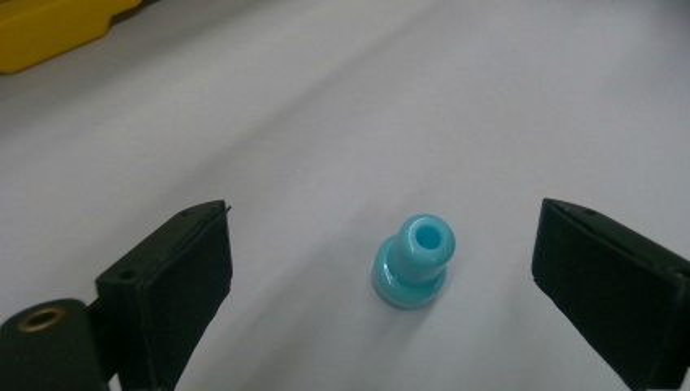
Would the spot at pixel [223, 67] be more than 0.4 meters from the camera in this shot? Format: JSON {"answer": false}
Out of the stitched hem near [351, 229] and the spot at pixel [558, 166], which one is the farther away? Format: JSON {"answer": null}
Quick one: depth of the spot at pixel [472, 18]? I need it in m. Format: JSON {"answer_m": 0.236}
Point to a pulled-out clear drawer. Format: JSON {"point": null}
